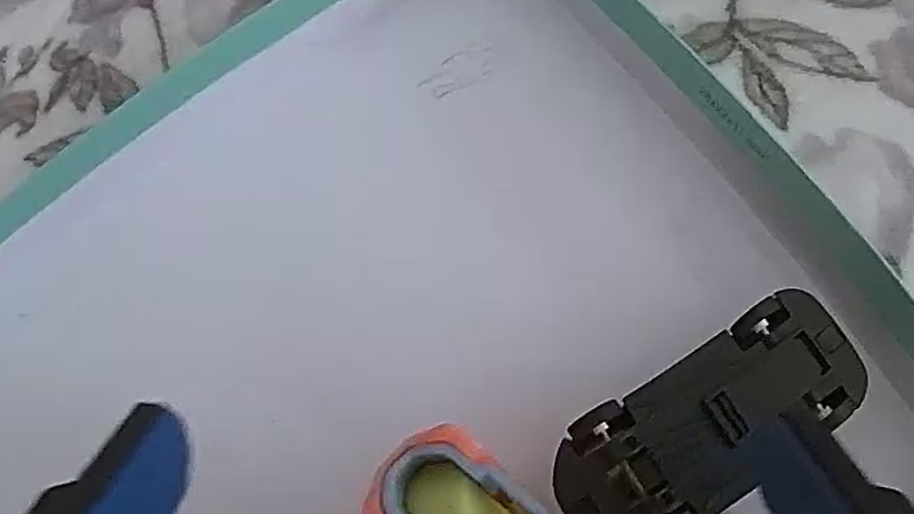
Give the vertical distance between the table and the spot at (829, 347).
1.1 inches
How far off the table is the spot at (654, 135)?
0.0 inches
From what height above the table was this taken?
7.4 inches
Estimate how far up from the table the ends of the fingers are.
2.3 inches
